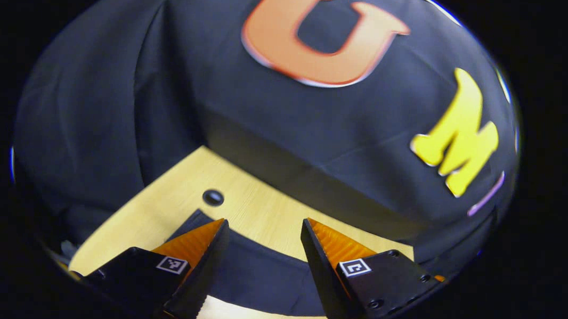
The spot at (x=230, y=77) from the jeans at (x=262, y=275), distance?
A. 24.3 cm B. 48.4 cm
B
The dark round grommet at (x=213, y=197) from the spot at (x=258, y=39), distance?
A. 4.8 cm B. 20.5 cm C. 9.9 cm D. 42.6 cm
D
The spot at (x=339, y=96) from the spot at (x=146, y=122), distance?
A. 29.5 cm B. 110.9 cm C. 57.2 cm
C
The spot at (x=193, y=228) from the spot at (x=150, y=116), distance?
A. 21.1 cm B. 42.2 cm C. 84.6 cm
B
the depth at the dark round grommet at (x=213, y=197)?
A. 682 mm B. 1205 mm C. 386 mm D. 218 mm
C
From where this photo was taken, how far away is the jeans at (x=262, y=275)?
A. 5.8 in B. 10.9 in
B
